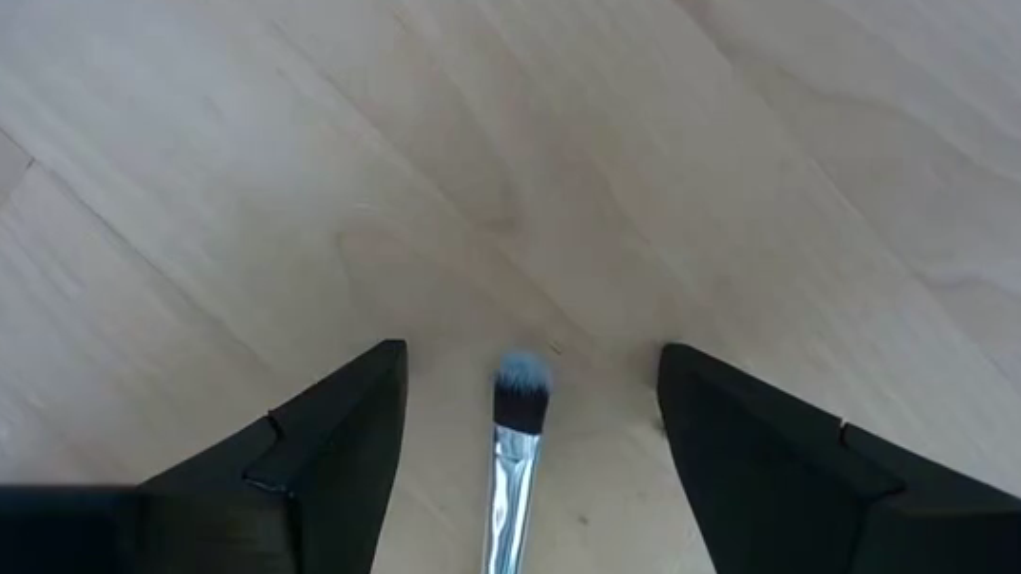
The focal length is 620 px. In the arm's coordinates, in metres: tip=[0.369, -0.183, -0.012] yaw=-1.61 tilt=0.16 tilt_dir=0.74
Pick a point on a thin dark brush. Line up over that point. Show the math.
Thin dark brush: at (518, 455)
Where the gripper would land: (532, 368)
Offset right in the picture ≈ -0.003 m
Offset up in the picture ≈ -0.011 m
Picture right, in the arm's axes = (cos(yaw), sin(yaw)) = (cos(-1.61), sin(-1.61)) = (-0.039, -0.999)
Picture up, in the arm's axes = (-sin(yaw), cos(yaw)) = (0.999, -0.039)
Move = offset right · picture right + offset up · picture up = -0.003 · (-0.039, -0.999) + (-0.011) · (0.999, -0.039) = (-0.011, 0.003) m
Goal = tip + move = (0.369, -0.183) + (-0.011, 0.003) = (0.358, -0.180) m
Distance to move = √((-0.011)² + 0.003²) = 0.011 m
Lined up before moving (within 0.02 m)? 0.011 < 0.02, so yes
